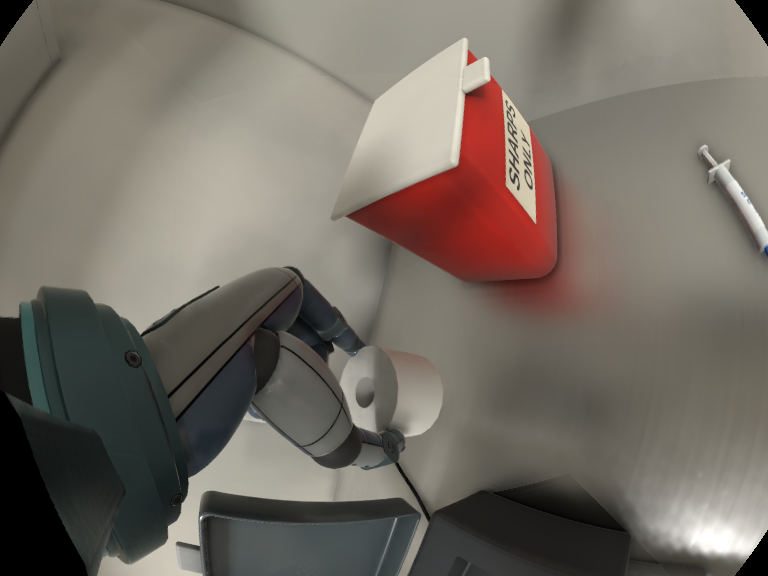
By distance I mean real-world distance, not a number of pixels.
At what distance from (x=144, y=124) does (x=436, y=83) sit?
33.6 cm

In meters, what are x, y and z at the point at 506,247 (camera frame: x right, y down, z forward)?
(0.089, -0.030, 0.185)

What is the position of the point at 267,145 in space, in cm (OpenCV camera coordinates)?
(-15.4, -18.9, 30.5)

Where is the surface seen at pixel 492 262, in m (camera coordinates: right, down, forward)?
(0.091, -0.021, 0.218)

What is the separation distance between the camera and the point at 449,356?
280 millimetres

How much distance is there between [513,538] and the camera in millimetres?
109

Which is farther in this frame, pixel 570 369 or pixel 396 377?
pixel 570 369

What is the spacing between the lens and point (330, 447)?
83 mm

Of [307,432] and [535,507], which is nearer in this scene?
[307,432]

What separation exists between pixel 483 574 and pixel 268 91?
0.589m

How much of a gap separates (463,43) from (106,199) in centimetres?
38.2

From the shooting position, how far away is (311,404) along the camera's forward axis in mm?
77

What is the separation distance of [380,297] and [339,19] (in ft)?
1.410

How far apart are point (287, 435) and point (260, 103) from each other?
401mm

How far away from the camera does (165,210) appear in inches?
9.03

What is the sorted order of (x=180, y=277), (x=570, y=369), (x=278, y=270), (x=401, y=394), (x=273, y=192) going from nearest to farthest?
(x=278, y=270) < (x=401, y=394) < (x=570, y=369) < (x=180, y=277) < (x=273, y=192)

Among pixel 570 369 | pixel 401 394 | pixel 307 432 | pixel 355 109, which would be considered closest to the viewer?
pixel 307 432

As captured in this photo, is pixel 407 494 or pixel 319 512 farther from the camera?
pixel 407 494

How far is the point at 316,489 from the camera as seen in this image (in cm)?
32.5

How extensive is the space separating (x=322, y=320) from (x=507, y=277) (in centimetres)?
18.0

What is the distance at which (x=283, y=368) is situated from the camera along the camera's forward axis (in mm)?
74

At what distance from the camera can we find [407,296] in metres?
0.363

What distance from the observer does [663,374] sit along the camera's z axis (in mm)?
115
